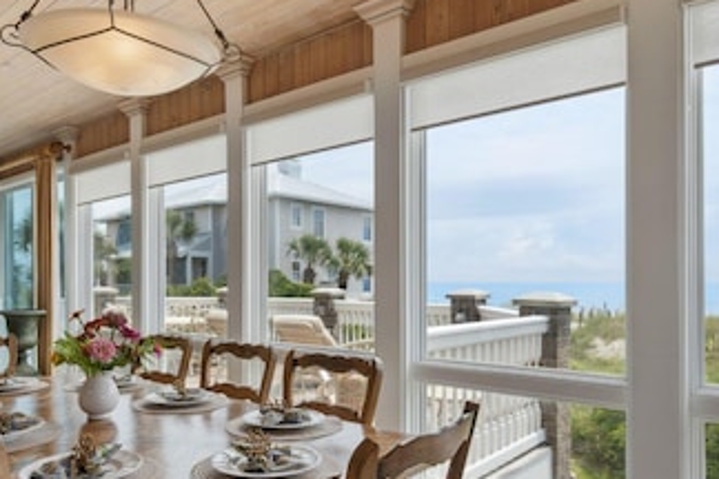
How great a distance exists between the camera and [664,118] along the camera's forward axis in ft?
7.66

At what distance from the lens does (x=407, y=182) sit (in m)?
3.14

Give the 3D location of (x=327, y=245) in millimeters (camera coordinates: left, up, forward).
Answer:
(211, -57, 3739)

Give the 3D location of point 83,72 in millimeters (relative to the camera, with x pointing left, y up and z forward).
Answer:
(888, 521, 1939)

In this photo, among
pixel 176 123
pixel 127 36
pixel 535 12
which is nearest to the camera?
pixel 127 36

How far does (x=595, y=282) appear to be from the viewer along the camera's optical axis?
8.61 ft

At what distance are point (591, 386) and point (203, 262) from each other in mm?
2994

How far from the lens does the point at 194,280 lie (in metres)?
4.54

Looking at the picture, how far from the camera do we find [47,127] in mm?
5399

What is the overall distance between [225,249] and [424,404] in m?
1.81

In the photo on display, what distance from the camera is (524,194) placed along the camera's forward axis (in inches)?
115

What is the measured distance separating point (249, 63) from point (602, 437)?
2.97 meters

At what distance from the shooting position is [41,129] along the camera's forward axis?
5476mm

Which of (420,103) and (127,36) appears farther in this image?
(420,103)

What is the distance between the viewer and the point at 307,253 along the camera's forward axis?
380 centimetres

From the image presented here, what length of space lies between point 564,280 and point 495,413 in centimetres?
79

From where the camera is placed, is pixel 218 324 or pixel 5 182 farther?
pixel 5 182

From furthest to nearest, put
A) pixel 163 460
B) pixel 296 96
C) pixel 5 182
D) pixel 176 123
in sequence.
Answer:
pixel 5 182 > pixel 176 123 > pixel 296 96 > pixel 163 460

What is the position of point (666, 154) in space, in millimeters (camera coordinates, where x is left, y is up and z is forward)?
(-1138, 298, 2319)

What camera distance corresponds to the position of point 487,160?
10.0 feet

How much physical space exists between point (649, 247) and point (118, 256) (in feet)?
14.1

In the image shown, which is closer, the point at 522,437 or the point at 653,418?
the point at 653,418

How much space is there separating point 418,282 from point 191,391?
51.4 inches
